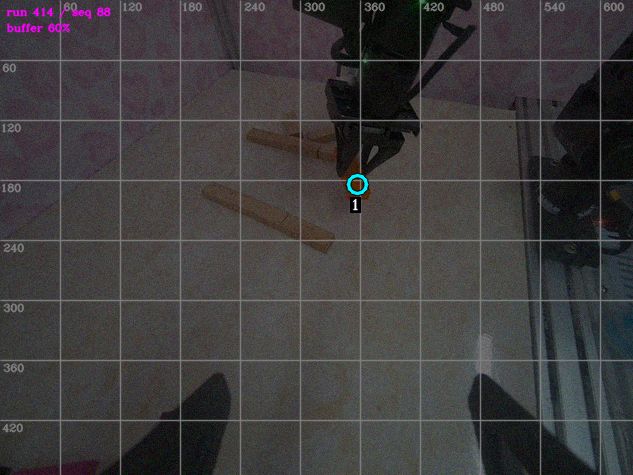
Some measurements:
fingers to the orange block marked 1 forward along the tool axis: 11.1 inches
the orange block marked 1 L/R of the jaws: Right
